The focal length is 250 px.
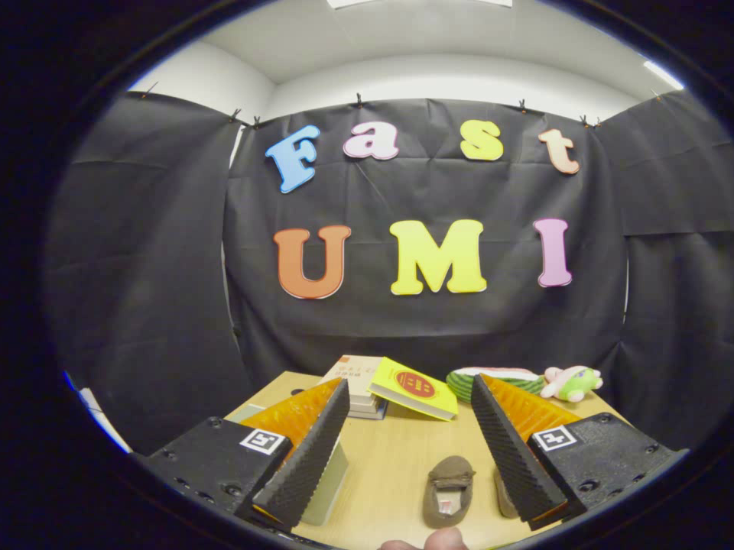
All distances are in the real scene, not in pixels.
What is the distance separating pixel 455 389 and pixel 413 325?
30.9 cm

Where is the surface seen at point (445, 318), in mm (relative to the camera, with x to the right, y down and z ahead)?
(275, 181, 832)

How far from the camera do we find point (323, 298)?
92.7 cm

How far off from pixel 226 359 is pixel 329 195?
0.94m

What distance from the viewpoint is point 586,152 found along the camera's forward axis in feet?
2.00

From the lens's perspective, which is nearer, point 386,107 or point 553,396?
point 553,396

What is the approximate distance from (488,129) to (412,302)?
87.0 cm

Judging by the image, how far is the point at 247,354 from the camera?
1.02 m

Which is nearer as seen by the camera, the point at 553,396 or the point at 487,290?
the point at 553,396

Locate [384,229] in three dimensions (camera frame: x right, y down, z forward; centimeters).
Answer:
(5.9, -18.7, 86.8)

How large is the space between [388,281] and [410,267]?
98mm

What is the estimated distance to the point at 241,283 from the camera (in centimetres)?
97.7

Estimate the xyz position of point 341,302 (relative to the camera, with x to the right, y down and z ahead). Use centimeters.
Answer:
(-9.7, 11.8, 91.3)

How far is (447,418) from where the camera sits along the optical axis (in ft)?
1.76

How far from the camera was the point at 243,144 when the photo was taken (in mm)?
991

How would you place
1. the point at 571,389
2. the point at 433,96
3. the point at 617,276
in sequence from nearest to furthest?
the point at 571,389, the point at 617,276, the point at 433,96

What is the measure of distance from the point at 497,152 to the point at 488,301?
2.210 feet

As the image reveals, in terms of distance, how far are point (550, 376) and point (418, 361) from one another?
50.5 centimetres

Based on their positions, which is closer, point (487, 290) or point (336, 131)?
point (487, 290)

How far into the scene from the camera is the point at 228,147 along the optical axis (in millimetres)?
917

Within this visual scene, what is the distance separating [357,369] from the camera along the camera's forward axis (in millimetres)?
733

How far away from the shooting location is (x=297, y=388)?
31.60 inches

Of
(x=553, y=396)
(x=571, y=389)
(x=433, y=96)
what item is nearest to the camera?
(x=571, y=389)
